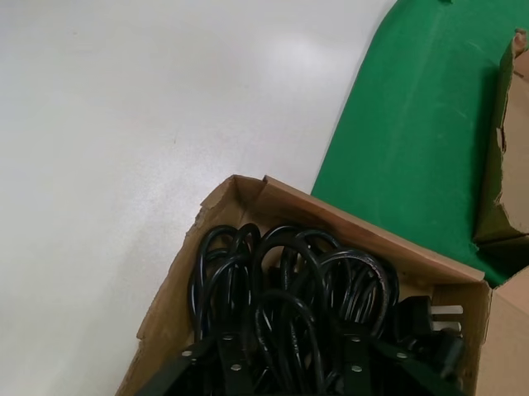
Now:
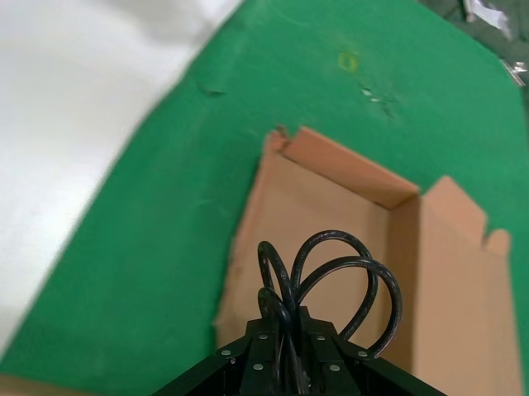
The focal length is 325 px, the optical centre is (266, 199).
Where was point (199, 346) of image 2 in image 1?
[458, 231]
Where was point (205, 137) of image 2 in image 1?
[437, 44]
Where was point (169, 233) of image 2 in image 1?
[419, 127]
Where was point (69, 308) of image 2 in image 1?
[350, 180]
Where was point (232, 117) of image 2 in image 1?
[455, 28]
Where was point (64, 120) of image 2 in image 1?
[317, 22]
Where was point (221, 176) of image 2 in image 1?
[453, 83]
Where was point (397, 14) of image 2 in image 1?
out of view
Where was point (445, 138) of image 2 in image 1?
out of view
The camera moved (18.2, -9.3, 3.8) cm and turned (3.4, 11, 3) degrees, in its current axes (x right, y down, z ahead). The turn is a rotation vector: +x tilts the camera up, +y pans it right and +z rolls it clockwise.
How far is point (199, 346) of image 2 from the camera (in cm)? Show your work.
Same point in image 1: (458, 231)
Lens distortion: small
Corrected for the turn = (458, 231) rotated by (-3.4, -11, -3) degrees = (384, 239)
Shift in x = 384 - 199 = 185 px
Pixels from centre = 384 - 266 = 118 px
Depth = (focal length * move right - pixels from centre * move ahead) / shift = (325 * 18.2 - 118 * 3.8) / 185 = (5915 - 448.4) / 185 = 5466.6 / 185 = 29.5 cm
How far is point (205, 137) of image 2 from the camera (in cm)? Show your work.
Same point in image 1: (437, 44)
Lens distortion: small
Corrected for the turn = (437, 44) rotated by (-3.4, -11, -3) degrees = (354, 71)
Shift in x = 354 - 205 = 149 px
Pixels from centre = 354 - 266 = 88 px
Depth = (focal length * move right - pixels from centre * move ahead) / shift = (325 * 18.2 - 88 * 3.8) / 149 = (5915 - 334.4) / 149 = 5580.6 / 149 = 37.5 cm
